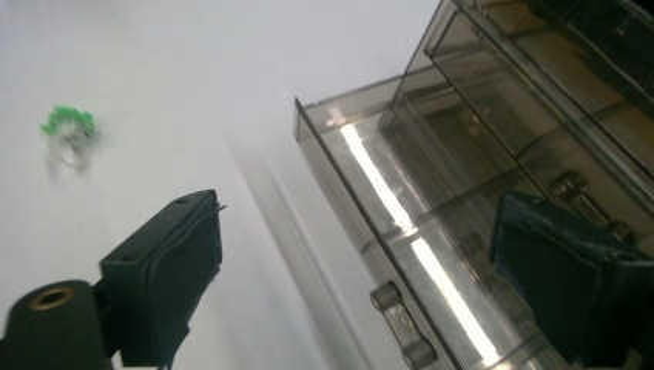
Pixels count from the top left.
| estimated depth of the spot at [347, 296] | 183 mm |
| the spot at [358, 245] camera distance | 198 mm |
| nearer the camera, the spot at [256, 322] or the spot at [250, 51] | The spot at [256, 322] |
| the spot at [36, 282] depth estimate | 158 mm |
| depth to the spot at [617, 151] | 124 mm |
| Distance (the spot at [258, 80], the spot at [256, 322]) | 169 mm |
